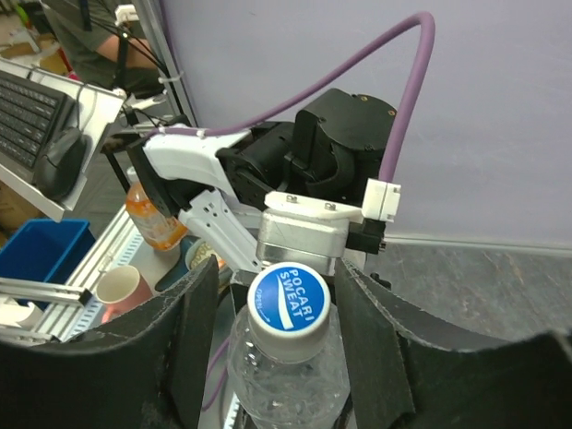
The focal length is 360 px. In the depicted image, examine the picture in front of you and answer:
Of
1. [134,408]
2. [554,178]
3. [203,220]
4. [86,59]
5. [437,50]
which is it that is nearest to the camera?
[134,408]

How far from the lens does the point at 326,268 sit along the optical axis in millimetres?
168

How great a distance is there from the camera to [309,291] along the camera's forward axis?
0.408ft

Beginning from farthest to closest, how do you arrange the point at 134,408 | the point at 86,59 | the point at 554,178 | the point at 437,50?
the point at 86,59 > the point at 554,178 > the point at 437,50 > the point at 134,408

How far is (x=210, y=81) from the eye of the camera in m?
0.67

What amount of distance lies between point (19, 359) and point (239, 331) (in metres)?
0.13

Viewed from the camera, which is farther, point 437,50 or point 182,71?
point 182,71

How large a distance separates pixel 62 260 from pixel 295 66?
3.916ft

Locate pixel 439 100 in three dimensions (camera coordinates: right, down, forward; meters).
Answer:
(0.254, -0.189, 0.597)

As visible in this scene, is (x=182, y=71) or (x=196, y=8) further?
(x=182, y=71)

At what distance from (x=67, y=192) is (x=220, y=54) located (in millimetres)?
339

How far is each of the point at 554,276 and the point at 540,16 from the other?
0.44 m

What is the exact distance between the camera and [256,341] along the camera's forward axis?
133 mm

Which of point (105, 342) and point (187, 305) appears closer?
point (105, 342)

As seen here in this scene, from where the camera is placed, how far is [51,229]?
60.81 inches

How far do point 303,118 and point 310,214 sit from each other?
0.10 m

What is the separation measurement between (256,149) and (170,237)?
54.7 centimetres

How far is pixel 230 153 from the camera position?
329 millimetres

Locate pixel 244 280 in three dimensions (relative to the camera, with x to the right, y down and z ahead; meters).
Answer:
(-0.024, 0.040, 0.215)

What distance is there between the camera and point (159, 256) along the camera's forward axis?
2.700ft

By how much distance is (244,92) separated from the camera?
2.200 feet

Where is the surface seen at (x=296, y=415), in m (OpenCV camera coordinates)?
(0.005, 0.088, 0.156)

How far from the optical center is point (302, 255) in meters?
0.17
